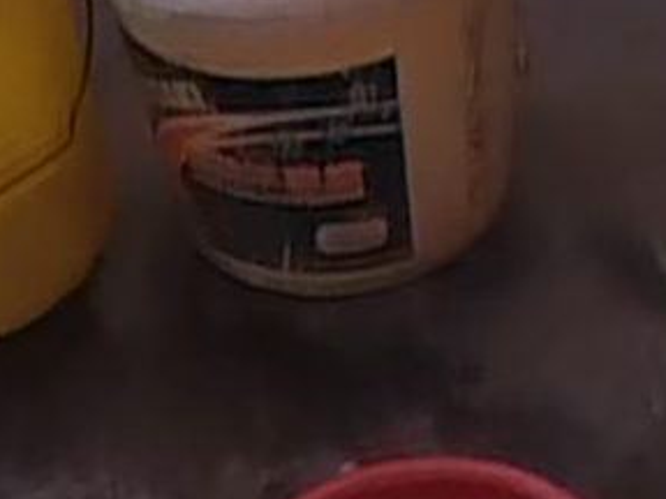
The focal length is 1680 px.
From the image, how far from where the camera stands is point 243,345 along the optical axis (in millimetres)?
1074

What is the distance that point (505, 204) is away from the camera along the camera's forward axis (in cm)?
104.5

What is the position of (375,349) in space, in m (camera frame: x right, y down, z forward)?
(0.027, 0.063, 1.047)

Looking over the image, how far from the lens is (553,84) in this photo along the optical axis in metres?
1.21

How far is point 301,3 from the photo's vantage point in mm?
954

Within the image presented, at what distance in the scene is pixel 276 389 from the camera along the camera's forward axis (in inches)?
42.57

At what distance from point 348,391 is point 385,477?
0.999 feet

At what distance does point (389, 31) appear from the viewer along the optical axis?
0.96m

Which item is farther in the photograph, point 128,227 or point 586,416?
point 128,227

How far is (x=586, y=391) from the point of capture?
0.97m

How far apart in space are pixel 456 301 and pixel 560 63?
241mm

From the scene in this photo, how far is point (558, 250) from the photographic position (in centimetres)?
104.6

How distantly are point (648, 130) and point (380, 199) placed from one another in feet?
0.60

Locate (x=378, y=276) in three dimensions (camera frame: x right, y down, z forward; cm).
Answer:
(2.9, 1.7, 106.9)

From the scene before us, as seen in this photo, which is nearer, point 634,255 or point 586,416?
point 586,416

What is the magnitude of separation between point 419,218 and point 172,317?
0.560 ft

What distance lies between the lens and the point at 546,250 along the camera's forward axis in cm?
104.3

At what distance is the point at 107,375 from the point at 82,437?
0.04 metres

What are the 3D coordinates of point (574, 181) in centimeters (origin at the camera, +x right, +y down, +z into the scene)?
(15.2, -4.3, 105.6)

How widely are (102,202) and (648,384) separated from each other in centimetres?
35.4
